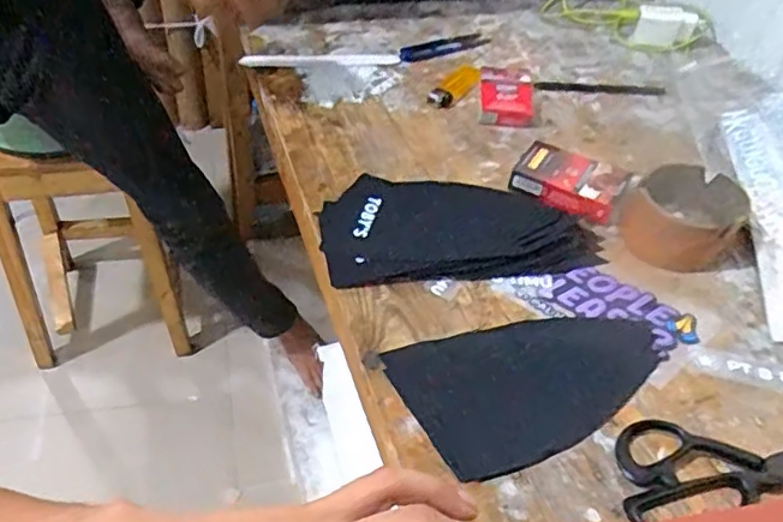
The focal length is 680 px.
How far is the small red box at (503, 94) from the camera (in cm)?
70.3
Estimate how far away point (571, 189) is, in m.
0.601
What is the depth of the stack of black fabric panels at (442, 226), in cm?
59.1
